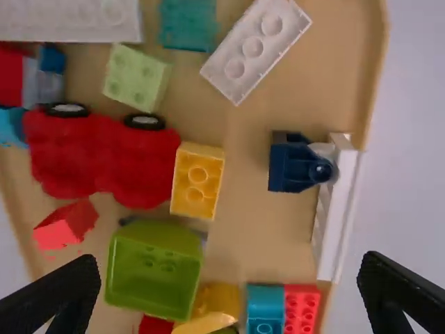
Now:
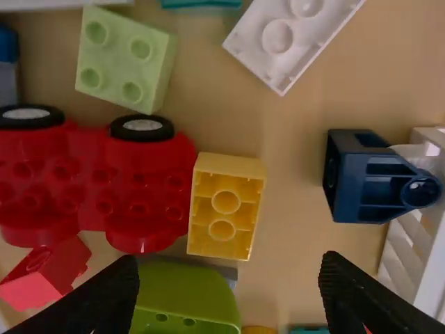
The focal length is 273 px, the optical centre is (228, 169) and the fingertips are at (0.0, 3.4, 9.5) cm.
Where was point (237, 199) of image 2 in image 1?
[205, 174]
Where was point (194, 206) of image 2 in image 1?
[176, 177]
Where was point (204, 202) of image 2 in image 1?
[183, 176]
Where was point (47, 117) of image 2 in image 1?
[82, 110]
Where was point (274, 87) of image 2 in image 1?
[232, 100]
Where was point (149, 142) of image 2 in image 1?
[148, 130]
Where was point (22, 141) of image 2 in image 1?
[62, 125]
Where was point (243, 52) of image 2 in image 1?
[213, 77]
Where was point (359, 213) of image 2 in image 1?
[284, 185]
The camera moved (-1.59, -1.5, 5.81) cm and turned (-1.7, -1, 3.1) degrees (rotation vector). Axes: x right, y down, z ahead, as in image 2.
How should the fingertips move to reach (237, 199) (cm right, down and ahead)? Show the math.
Match in image 1: (205, 174)
Lens distortion: small
Without the rotation = (205, 174) rotated by (1.7, 1, -3.1) degrees = (210, 167)
Shift in y = 167 - 199 = -32 px
Pixels from centre = 167 - 169 = -2 px
Depth = (focal length × move down - pixels from centre × move ahead) / shift = (273 × (-1.5) - (-2) × 5.81) / (-32) = (-409.5 - (-11.62)) / (-32) = -397.88 / (-32) = 12.4 cm
Right of the camera = (x - centre x) × depth / focal length = (237 - 228) × 12.4 / 273 = 0.4 cm
Down from the camera = (y - centre y) × depth / focal length = (199 - 169) × 12.4 / 273 = 1.4 cm
From the fingertips = (right, down, depth) - fingertips = (0.4, 1.4, 12.4) - (0.0, 3.4, 9.5) = (0.4, -2.0, 2.9) cm
Between the fingers? no
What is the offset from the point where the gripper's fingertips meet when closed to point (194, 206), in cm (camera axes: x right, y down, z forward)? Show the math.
Match in image 1: (176, 177)
Lens distortion: small
Without the rotation = (176, 177) rotated by (1.7, 1, -3.1) degrees = (181, 172)
Shift in y = 172 - 206 = -34 px
Pixels from centre = 172 - 169 = 3 px
Depth = (focal length × move down - pixels from centre × move ahead) / shift = (273 × (-1.5) - 3 × 5.81) / (-34) = (-409.5 - 17.43) / (-34) = -426.93 / (-34) = 12.6 cm
Right of the camera = (x - centre x) × depth / focal length = (194 - 228) × 12.6 / 273 = -1.6 cm
Down from the camera = (y - centre y) × depth / focal length = (206 - 169) × 12.6 / 273 = 1.7 cm
From the fingertips = (right, down, depth) - fingertips = (-1.6, 1.7, 12.6) - (0.0, 3.4, 9.5) = (-1.6, -1.7, 3.1) cm
Between the fingers? no
